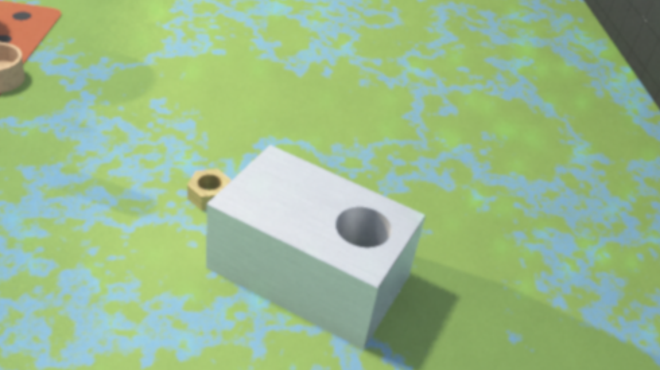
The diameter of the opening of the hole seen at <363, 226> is 3.4cm.
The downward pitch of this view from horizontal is 42 degrees.
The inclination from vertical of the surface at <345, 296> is 0 degrees.
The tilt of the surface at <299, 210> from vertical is 90 degrees.
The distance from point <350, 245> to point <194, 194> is 13.4cm.
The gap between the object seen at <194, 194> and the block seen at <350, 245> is 2.2cm.
